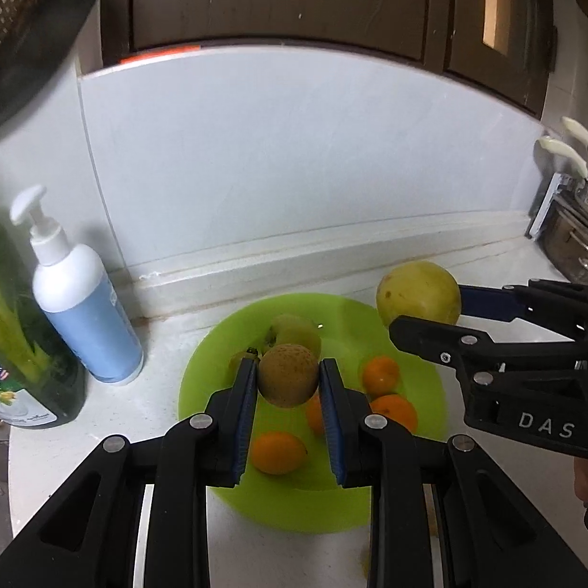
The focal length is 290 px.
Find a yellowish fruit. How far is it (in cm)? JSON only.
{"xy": [296, 331], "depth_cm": 22.9}
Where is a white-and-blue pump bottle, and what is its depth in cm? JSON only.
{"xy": [84, 303], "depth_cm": 16.3}
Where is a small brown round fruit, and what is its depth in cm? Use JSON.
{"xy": [289, 375], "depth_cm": 10.8}
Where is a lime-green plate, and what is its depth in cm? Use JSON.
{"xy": [215, 364], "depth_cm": 24.1}
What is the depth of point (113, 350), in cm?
20.1
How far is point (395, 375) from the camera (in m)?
0.22
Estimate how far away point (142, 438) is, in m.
0.20
